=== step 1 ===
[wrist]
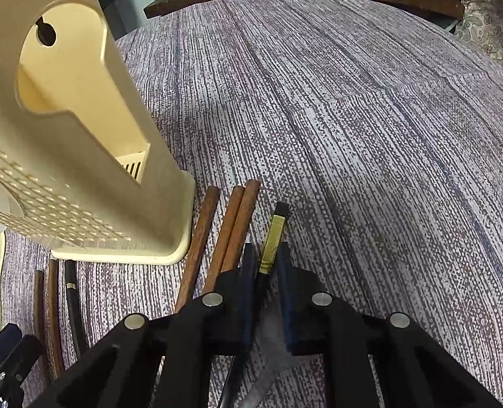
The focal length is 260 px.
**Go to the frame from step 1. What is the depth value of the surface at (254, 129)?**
6.8 in

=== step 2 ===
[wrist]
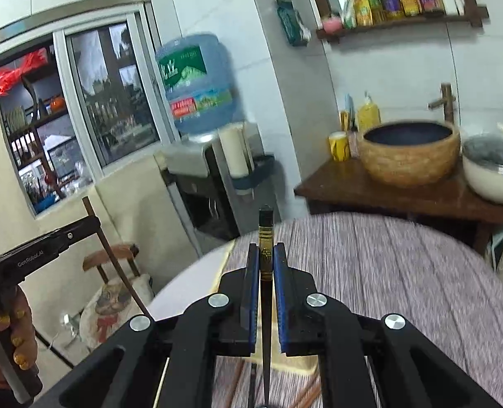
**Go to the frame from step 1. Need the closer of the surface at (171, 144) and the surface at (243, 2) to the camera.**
the surface at (171, 144)

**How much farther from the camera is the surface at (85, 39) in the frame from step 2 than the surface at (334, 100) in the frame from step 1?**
23.4 in

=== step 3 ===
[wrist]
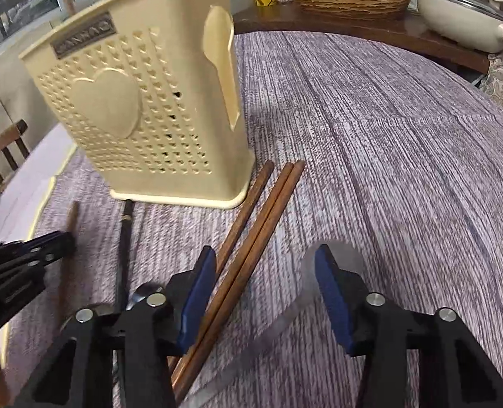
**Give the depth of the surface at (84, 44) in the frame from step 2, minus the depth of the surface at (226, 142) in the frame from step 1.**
23.6 in

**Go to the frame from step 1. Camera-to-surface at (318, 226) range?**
5.2 in

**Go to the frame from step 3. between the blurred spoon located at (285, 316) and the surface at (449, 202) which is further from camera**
the surface at (449, 202)

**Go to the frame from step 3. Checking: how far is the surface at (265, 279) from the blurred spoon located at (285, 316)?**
1.1 in

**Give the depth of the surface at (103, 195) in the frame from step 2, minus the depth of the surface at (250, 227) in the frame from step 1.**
30.9 in

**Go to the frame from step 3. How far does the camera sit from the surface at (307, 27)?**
20.0 in

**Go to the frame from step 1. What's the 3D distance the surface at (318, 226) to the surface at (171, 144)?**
4.9 in

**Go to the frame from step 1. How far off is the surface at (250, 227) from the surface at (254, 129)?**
2.9 in

